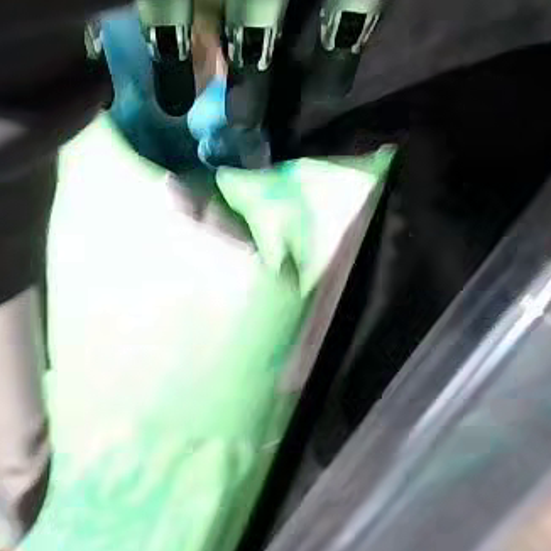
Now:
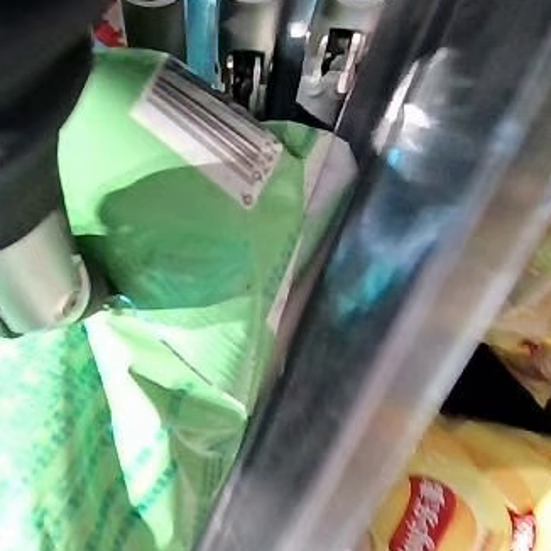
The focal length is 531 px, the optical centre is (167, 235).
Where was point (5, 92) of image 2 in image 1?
on the gripper
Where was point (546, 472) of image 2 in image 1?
out of view
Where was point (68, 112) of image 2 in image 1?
on the gripper
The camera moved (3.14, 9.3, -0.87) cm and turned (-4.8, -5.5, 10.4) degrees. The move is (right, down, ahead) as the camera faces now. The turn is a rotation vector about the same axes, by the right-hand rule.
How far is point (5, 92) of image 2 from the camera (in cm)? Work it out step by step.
Match in image 1: it moves with the camera, so can't triangulate
Depth: about 5.3 cm
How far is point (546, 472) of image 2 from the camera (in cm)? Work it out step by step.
Match in image 1: out of view, so can't triangulate
Depth: about 39.4 cm
